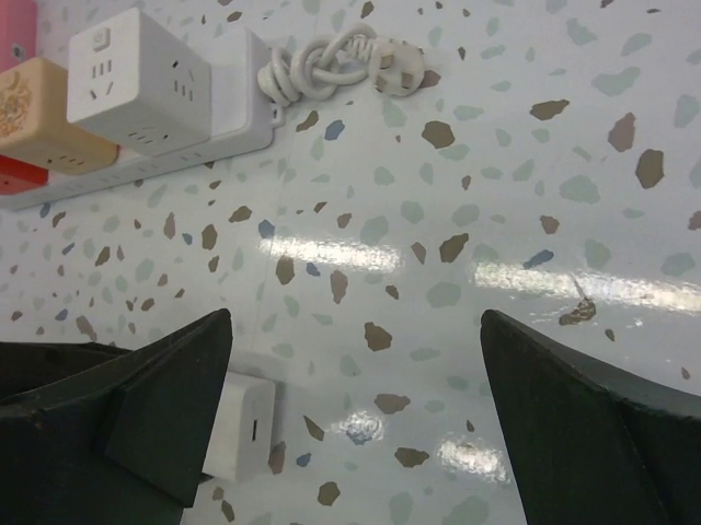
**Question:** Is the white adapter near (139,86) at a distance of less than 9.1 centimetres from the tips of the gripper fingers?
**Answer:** No

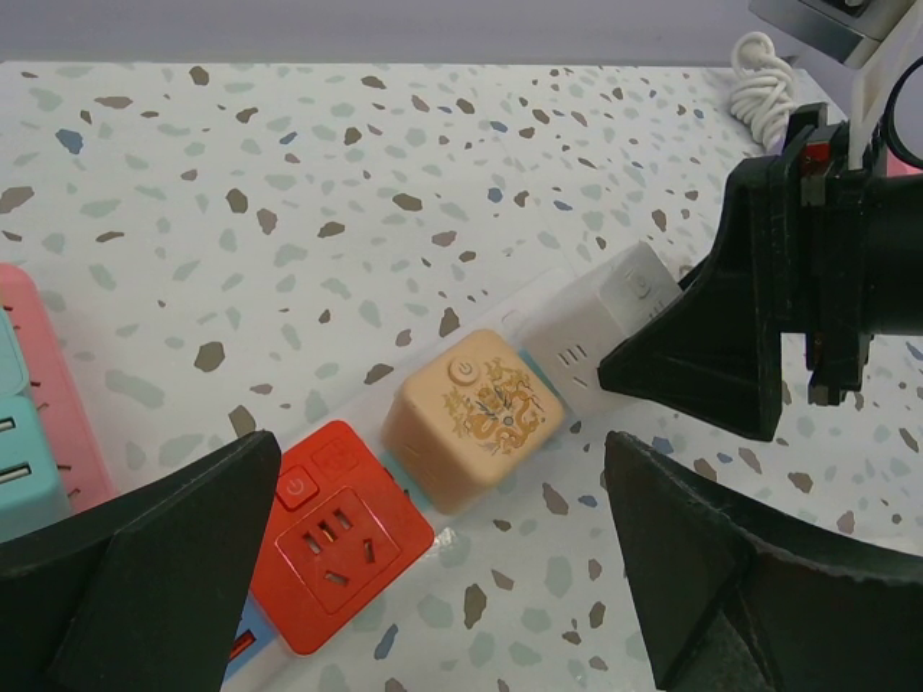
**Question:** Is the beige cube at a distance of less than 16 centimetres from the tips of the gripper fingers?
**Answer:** Yes

